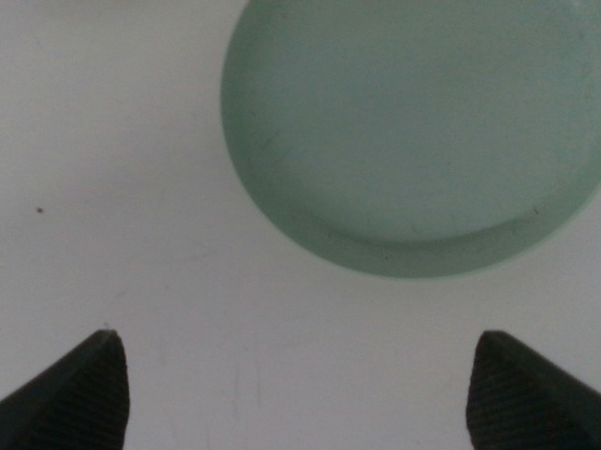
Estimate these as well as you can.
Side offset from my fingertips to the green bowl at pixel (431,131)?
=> Approximately 2.9 in to the right.
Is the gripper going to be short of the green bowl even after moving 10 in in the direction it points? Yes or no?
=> no
